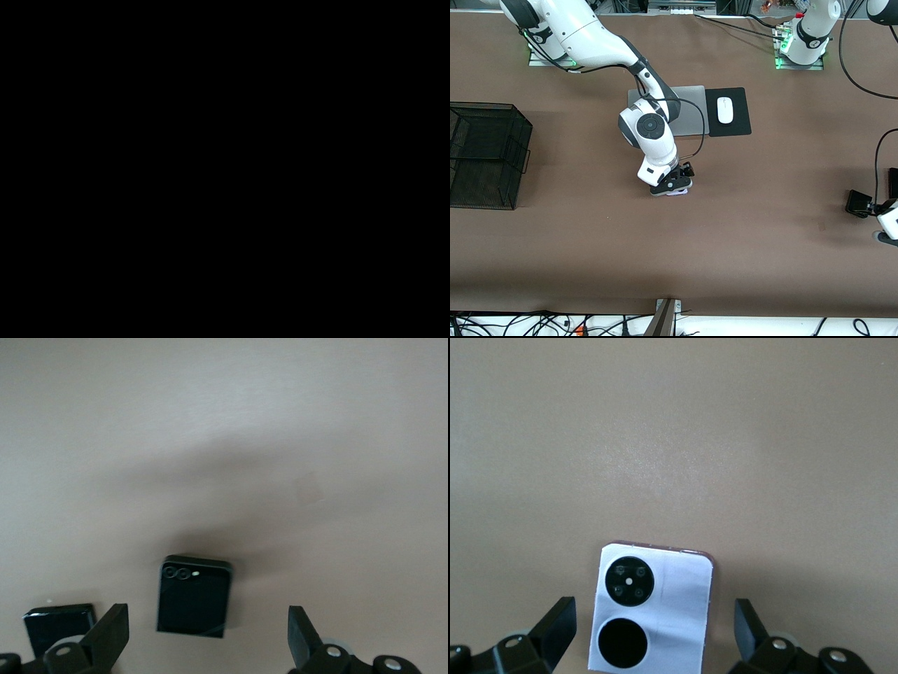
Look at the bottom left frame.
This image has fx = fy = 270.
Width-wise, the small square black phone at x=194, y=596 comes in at seven centimetres.
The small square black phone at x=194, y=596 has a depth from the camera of twenty-seven centimetres.
